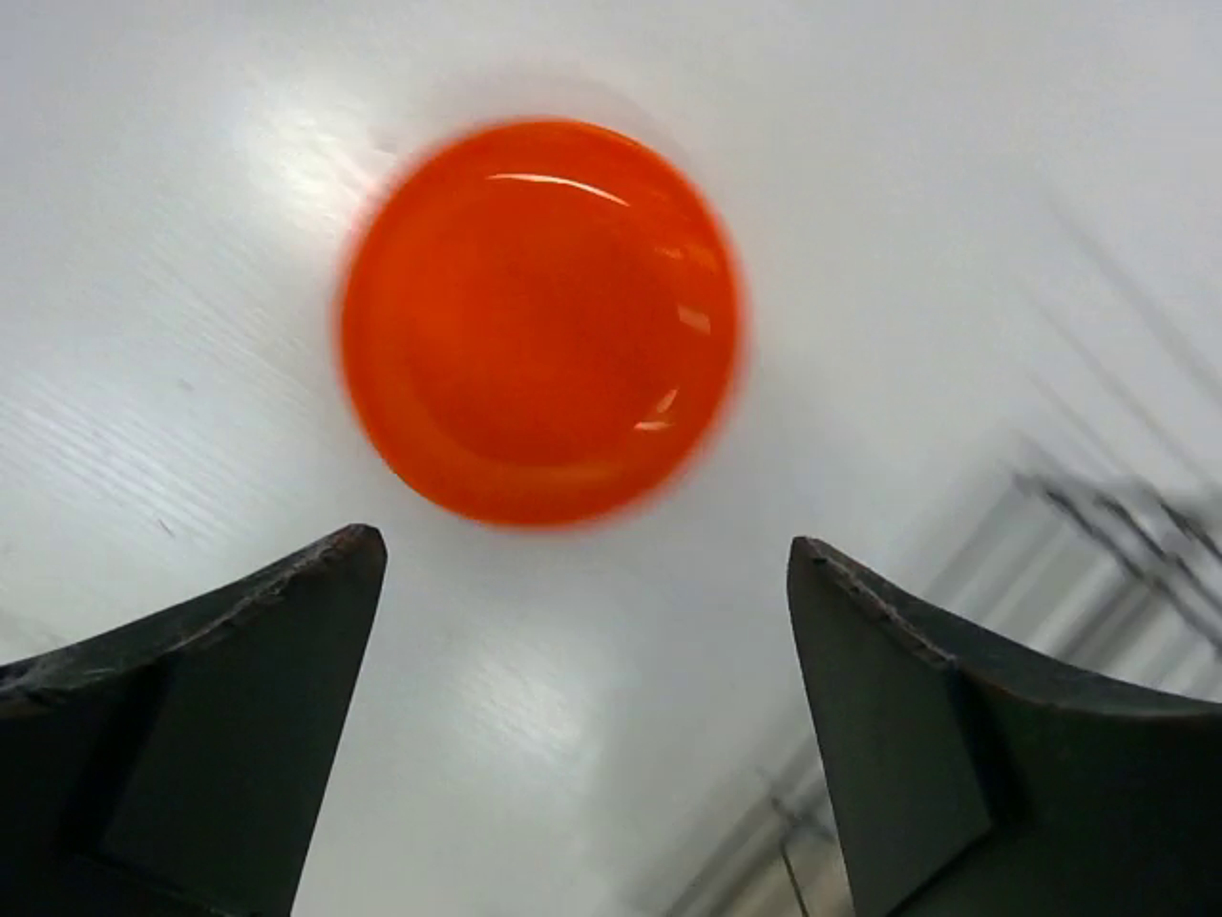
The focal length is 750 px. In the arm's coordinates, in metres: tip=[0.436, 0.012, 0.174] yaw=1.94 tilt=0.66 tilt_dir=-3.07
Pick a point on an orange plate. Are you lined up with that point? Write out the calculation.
Orange plate: pixel (541, 319)
Going straight down, the gripper lands at: (510, 410)
Error right in the picture ≈ 0.012 m
Error up in the picture ≈ 0.035 m
Picture right, in the arm's axes = (cos(yaw), sin(yaw)) = (cos(1.94), sin(1.94)) = (-0.361, 0.933)
Picture up, in the arm's axes = (-sin(yaw), cos(yaw)) = (-0.933, -0.361)
Move = error right × picture right + error up × picture up = 0.012 × (-0.361, 0.933) + 0.035 × (-0.933, -0.361) = (-0.037, -0.001) m
Target = tip + move = (0.436, 0.012) + (-0.037, -0.001) = (0.399, 0.011) m
Length of the move = √((-0.037)² + (-0.001)²) = 0.037 m
Lined up (within 0.02 m)? 0.037 ≥ 0.02, so no
